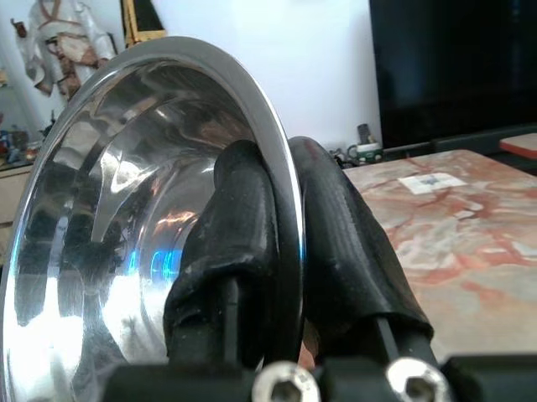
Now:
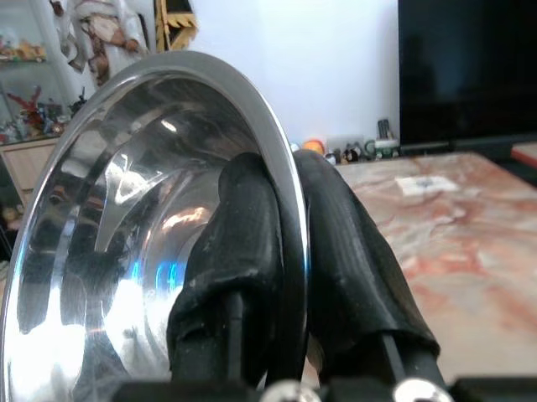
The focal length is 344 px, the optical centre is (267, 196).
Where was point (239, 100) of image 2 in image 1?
moved
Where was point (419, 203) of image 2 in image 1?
[432, 200]
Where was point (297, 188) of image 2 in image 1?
moved
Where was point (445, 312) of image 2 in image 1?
[508, 308]
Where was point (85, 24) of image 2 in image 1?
[51, 45]
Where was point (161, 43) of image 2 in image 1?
hidden
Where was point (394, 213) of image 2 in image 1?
[412, 212]
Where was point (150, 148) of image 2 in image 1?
moved
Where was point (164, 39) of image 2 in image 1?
hidden
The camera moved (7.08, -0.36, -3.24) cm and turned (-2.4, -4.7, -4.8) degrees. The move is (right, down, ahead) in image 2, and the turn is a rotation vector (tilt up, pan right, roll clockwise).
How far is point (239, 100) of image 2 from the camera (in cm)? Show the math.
Same point in image 1: it moved, so can't triangulate
Depth by eye ≈ 8.1 cm
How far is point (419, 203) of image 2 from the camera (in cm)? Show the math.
Same point in image 1: (432, 200)
Lens distortion: small
Corrected for the turn = (432, 200) rotated by (2.4, 4.7, 4.8) degrees = (468, 201)
Shift in x = 468 − 419 = 49 px
Pixels from centre = 468 − 267 = 201 px
Depth = (focal length × move right − pixels from centre × move ahead) ÷ shift = (344 × 7.08 − 201 × (-3.24)) ÷ 49 = (2435.52 − (-651.24)) ÷ 49 = 3086.76 ÷ 49 = 63.0 cm
